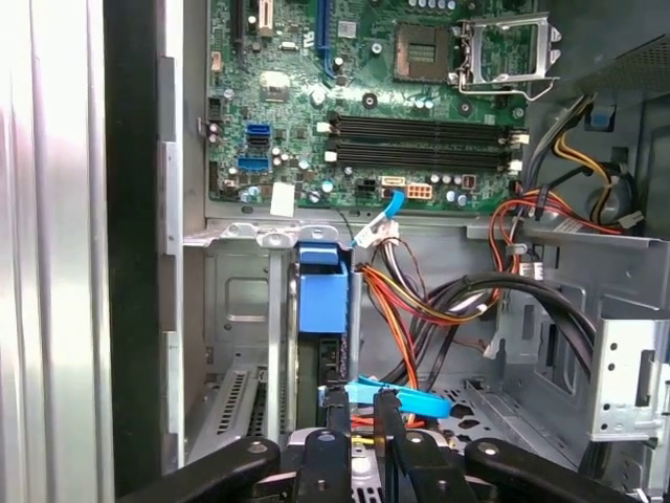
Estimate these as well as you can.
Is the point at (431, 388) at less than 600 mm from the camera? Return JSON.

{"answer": true}

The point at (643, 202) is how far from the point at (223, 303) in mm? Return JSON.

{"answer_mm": 368}

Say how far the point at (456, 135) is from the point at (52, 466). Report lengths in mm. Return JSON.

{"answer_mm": 437}

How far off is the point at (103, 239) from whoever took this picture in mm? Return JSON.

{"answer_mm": 334}

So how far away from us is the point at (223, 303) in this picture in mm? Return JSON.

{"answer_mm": 346}

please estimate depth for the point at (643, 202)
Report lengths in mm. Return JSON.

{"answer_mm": 351}

